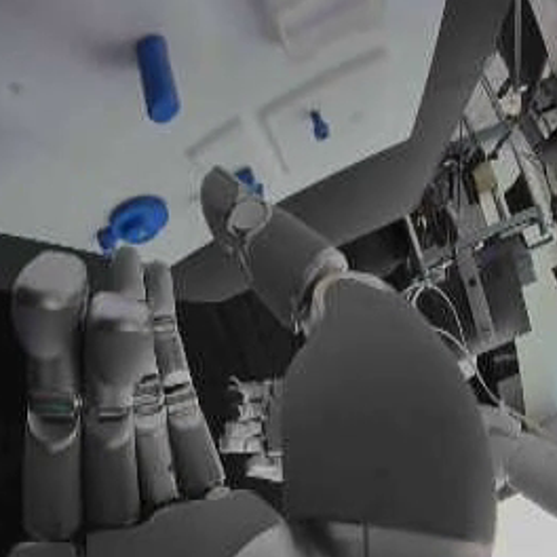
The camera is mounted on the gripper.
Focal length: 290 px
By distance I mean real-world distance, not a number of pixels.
the spot at pixel (266,127) to the spot at pixel (60,112) dist - 16.3 centimeters
the spot at pixel (344,121) to the spot at pixel (290,138) dist - 5.7 centimeters
the spot at pixel (425,266) to the spot at pixel (370,256) dist - 33.5 centimeters
camera-to-spot at pixel (266,127) distance - 23.8 centimeters
estimated depth of the spot at pixel (199,51) - 15.1 centimeters
the spot at pixel (344,121) observed depth - 26.6 centimeters
the spot at pixel (60,112) vs the spot at pixel (290,138) closest - The spot at pixel (60,112)
